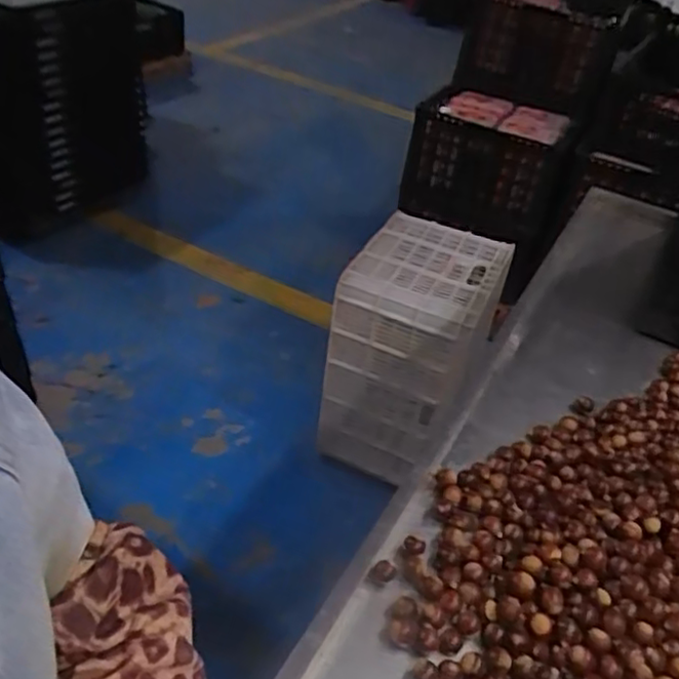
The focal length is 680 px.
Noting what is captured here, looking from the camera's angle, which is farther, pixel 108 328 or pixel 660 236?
pixel 108 328

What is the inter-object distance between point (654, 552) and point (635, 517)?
0.042 meters

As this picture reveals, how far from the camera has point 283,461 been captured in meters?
1.722

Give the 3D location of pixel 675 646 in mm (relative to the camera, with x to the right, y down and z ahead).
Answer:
(293, 268, 590)

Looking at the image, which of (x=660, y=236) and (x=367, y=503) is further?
(x=367, y=503)

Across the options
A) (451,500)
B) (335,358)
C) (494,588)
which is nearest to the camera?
(494,588)

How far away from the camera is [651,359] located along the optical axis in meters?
0.949

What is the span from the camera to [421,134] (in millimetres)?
1949

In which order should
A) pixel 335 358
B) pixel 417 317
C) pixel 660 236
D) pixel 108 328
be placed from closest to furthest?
1. pixel 660 236
2. pixel 417 317
3. pixel 335 358
4. pixel 108 328

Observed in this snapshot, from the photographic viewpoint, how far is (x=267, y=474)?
66.66 inches

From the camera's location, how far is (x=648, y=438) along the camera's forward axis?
81.4cm

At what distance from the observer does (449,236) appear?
156.2 cm

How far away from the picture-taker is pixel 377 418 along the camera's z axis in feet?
5.196

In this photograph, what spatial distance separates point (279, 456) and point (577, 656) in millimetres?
1205

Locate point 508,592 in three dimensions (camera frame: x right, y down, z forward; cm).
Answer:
(15.7, 23.5, 62.9)

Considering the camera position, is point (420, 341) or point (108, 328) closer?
point (420, 341)

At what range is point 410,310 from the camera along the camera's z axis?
137.8cm

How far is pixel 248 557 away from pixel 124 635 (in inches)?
49.54

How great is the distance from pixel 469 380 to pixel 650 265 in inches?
16.71

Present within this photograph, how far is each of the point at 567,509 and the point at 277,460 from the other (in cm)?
109.6

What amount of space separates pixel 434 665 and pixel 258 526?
106.9cm

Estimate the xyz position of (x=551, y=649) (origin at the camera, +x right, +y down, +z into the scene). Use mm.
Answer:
(185, 272, 593)

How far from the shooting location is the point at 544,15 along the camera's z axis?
168.5cm
